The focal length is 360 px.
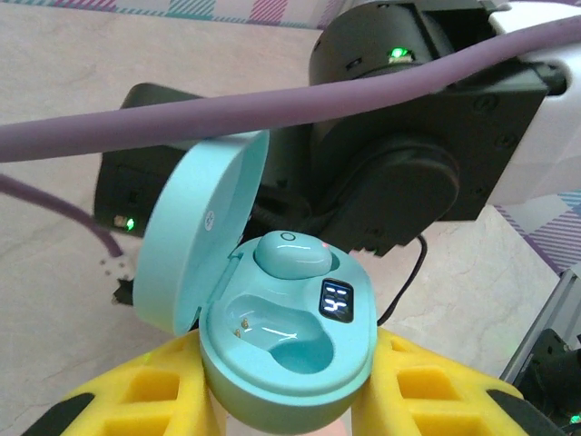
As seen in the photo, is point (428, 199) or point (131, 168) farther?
point (131, 168)

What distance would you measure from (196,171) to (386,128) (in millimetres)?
64

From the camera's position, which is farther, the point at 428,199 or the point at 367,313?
the point at 428,199

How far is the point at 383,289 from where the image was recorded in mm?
435

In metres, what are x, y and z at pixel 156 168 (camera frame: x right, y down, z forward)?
(-0.049, -0.019, 0.136)

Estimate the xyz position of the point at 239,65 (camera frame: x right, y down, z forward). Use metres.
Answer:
(-0.076, -0.253, 0.586)

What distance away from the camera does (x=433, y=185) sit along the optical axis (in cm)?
10.7

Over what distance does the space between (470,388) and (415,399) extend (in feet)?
0.040

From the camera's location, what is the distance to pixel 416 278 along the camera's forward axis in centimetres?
47.2

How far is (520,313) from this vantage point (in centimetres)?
52.3

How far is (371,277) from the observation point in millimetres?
437

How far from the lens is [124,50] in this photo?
19.18 inches

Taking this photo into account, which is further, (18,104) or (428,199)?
(18,104)

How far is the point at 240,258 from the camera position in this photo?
9.8 cm

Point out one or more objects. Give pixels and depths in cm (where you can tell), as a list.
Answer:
- purple cable (273, 104)
- open light blue charging case (359, 364): 7.0 cm
- lid (195, 232): 6.0 cm

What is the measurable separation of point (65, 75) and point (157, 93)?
36.0 centimetres

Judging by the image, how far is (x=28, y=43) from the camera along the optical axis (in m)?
0.421

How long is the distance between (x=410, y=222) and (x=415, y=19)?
0.073 meters
